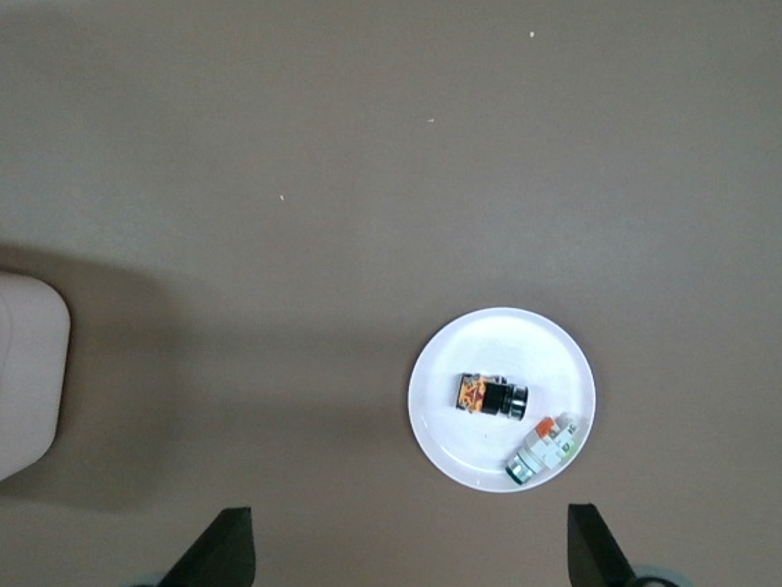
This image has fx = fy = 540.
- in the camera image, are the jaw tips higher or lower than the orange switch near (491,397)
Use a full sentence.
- In the camera image, the jaw tips appear lower than the orange switch near (491,397).
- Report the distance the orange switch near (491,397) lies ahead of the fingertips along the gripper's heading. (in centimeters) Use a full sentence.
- The forward distance from the fingertips along the approach axis to the orange switch near (491,397) is 34.1 centimeters.
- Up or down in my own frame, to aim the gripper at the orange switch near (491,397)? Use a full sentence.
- In the gripper frame, pointing straight at the orange switch near (491,397) requires the gripper to move down.
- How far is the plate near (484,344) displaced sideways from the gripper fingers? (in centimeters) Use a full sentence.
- Relative to the jaws, the side-to-side position of the plate near (484,344) is 5.3 centimeters to the right.
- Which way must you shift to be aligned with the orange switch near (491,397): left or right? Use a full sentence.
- Aligning the TCP with the orange switch near (491,397) requires a shift to the right.
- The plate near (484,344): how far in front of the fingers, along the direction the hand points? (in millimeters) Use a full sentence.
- Projected onto the approach axis, the distance from the fingertips to the plate near (484,344) comes to 373 millimeters.
